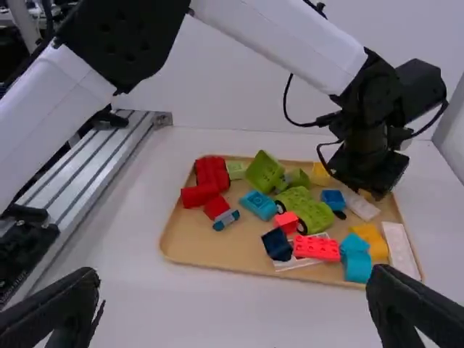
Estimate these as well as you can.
the knobbly red brick seen at (315, 247) fingertip range - 33.5cm.
the long white brick seen at (402, 250) offset from fingertips along pointing direction - 25.4cm.
the long white brick seen at (402, 250) offset from gripper (L/R) - 24.4cm to the right.
